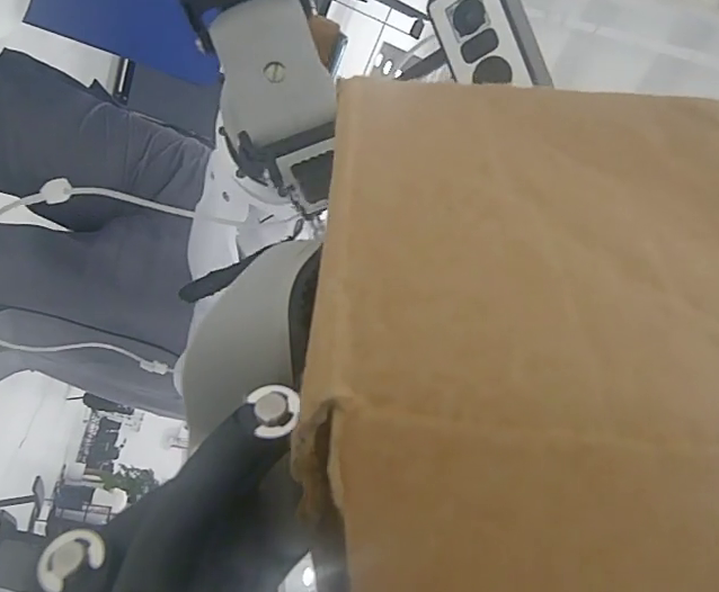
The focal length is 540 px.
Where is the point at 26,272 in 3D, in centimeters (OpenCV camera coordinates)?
(-47.2, -3.3, 74.1)

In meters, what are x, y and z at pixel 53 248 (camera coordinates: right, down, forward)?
(-0.446, -0.070, 0.764)

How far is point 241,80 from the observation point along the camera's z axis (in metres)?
0.211

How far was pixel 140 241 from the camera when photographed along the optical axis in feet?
2.631

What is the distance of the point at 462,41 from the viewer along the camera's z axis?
0.239 meters

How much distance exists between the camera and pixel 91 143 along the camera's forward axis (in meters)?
0.802

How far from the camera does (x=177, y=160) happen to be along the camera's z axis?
841 mm

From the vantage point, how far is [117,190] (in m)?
0.811

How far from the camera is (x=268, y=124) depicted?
21.3cm

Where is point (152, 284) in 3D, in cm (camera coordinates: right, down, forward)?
(-30.8, -1.8, 79.4)

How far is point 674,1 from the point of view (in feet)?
19.025

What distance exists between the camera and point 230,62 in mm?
210
